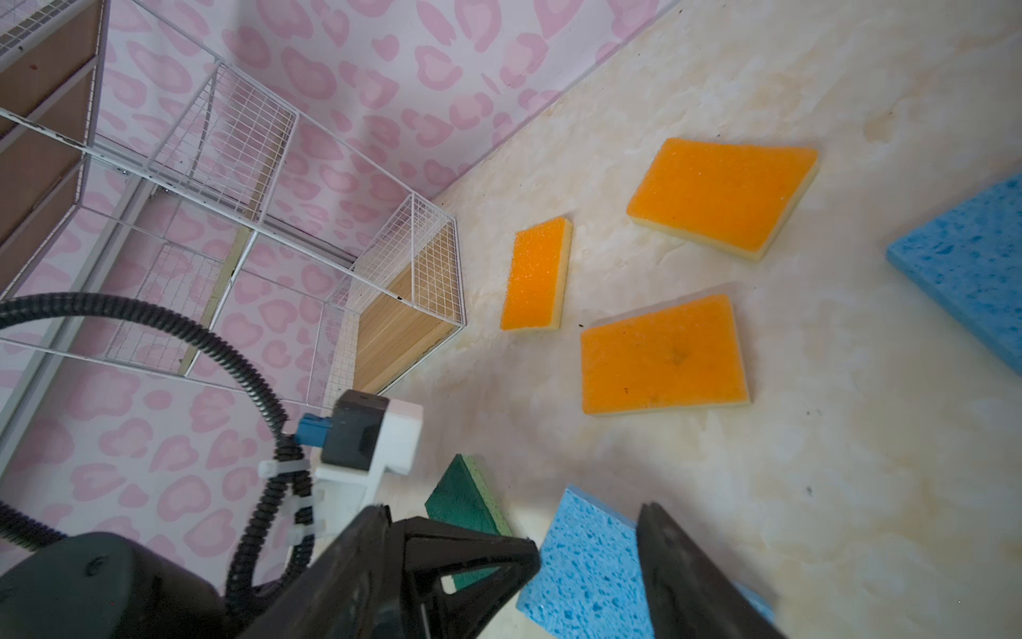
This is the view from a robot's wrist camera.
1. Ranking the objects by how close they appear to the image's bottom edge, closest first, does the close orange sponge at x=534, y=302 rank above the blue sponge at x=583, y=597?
no
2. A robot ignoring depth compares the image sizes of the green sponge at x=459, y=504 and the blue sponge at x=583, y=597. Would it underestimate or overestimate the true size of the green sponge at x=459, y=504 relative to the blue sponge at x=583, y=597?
underestimate
